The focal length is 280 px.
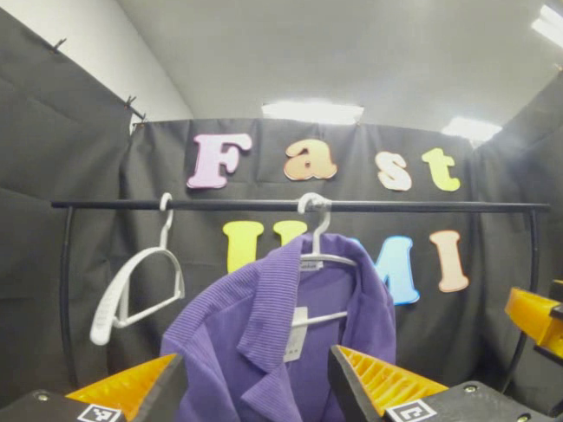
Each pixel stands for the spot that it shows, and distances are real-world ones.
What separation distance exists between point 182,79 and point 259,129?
63.41 inches

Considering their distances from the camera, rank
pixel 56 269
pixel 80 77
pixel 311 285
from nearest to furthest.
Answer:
1. pixel 311 285
2. pixel 56 269
3. pixel 80 77

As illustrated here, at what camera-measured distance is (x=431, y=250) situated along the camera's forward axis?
102.5 cm

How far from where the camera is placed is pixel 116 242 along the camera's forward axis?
979mm

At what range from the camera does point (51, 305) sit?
0.651 meters

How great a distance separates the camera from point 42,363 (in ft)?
1.709

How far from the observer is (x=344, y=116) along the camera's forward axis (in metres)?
2.897

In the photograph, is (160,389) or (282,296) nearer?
(160,389)

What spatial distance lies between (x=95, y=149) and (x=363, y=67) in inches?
88.42

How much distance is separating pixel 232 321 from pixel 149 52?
93.07 inches

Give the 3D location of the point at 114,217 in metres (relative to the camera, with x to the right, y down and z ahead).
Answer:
(-0.697, 0.033, 1.017)

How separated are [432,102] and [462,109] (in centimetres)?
45.4

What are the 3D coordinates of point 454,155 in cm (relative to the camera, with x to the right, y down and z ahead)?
(95.3, -33.6, 127.1)

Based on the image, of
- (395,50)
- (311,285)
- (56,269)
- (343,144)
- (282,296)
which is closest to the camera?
(282,296)

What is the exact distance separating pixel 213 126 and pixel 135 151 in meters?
0.406

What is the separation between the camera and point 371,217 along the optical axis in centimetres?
110.0

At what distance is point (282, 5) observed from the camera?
1.420 meters

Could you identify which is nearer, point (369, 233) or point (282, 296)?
point (282, 296)

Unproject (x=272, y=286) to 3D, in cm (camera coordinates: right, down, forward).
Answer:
(-0.8, 9.0, 28.0)

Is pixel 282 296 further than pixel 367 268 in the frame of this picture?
No

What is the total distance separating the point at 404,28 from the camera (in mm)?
1521

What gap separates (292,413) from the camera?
9.03 inches

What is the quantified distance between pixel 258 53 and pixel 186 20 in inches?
27.68
